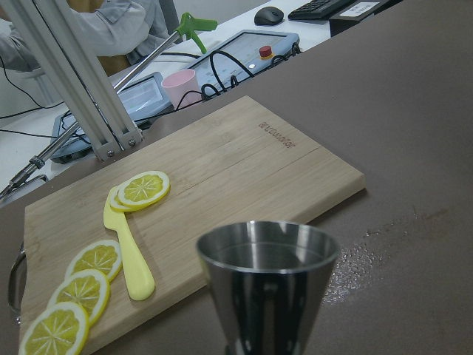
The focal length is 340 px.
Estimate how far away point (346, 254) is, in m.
0.28
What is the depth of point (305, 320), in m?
0.14
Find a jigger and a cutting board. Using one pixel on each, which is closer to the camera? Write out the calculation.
Jigger: pixel (259, 306), depth ≈ 13.9 cm
Cutting board: pixel (239, 166), depth ≈ 37.8 cm
Depths: 13.9 < 37.8
Answer: jigger
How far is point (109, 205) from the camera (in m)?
0.38
